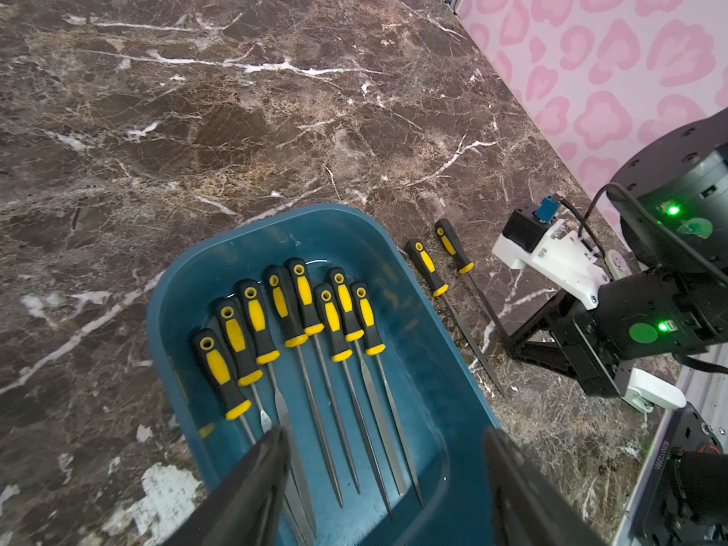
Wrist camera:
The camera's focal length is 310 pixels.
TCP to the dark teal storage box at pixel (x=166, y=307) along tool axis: 8.6cm
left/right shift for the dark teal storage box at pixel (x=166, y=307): left: 12.5cm
